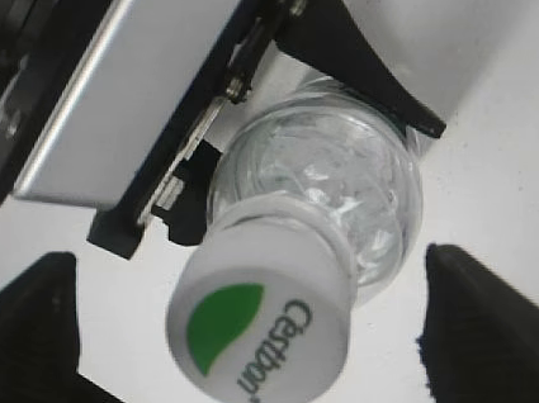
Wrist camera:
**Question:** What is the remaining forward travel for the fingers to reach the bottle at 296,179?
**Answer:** 3.5 centimetres from the fingertips.

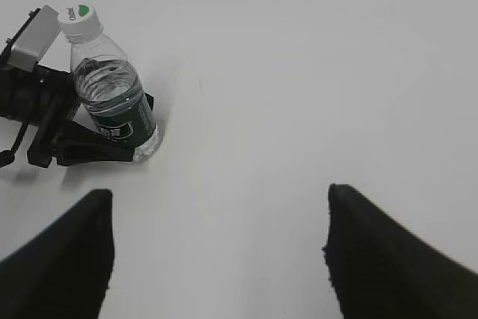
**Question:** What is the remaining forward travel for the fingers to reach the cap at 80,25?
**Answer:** 24.7 centimetres from the fingertips.

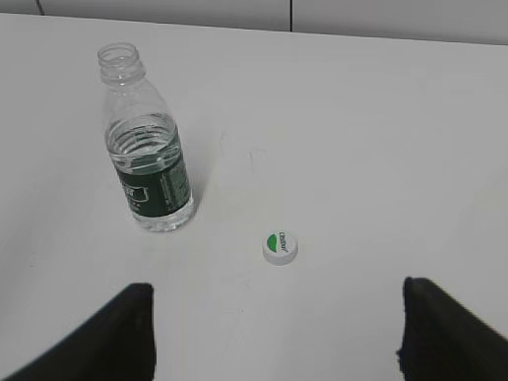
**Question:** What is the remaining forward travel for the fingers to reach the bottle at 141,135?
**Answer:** 27.0 centimetres from the fingertips.

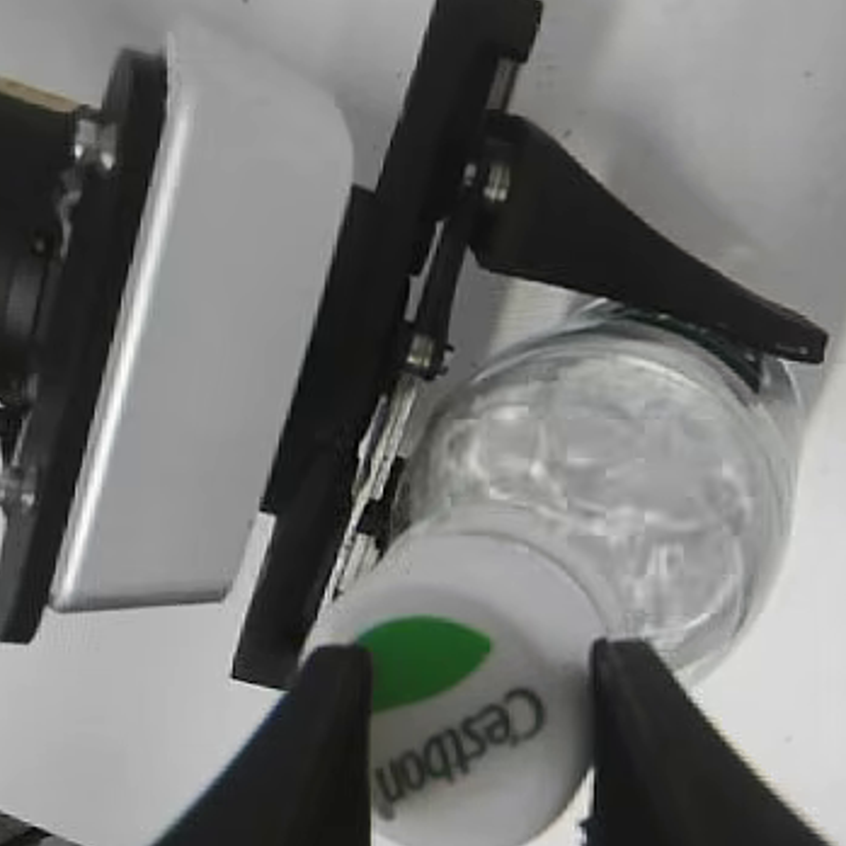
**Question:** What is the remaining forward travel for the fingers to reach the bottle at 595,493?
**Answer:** 4.0 centimetres from the fingertips.

